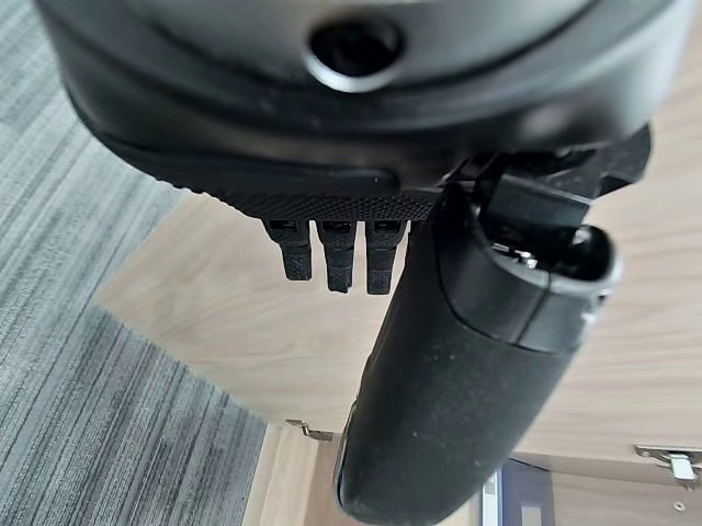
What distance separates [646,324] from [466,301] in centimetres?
19.4

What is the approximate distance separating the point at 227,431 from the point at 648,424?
2.135ft

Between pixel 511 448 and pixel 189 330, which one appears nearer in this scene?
pixel 511 448

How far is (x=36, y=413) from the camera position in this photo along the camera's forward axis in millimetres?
468

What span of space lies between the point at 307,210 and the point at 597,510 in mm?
724

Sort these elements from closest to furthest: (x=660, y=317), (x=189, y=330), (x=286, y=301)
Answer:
(x=660, y=317) → (x=286, y=301) → (x=189, y=330)

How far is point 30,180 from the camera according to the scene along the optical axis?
0.52 m

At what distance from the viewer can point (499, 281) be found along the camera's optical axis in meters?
0.05

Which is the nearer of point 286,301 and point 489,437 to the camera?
point 489,437

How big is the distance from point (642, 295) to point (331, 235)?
165mm

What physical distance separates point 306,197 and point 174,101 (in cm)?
3.3

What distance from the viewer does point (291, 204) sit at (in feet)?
0.27

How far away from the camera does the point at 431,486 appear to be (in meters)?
0.08

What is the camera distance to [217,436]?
0.63 metres

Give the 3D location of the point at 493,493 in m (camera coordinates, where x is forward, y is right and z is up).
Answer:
(0.470, 0.179, -0.306)

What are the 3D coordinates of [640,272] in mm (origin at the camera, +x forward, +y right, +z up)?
(165, 135, 2)

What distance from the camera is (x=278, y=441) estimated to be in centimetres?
65.6

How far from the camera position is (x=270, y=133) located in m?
0.05

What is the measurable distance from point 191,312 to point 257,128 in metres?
0.41

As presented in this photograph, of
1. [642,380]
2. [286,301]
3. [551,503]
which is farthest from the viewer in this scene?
[551,503]

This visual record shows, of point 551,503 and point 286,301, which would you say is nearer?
point 286,301

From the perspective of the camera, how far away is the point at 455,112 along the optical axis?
0.151 feet

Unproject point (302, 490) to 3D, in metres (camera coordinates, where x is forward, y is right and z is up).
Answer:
(0.668, -0.128, -0.428)
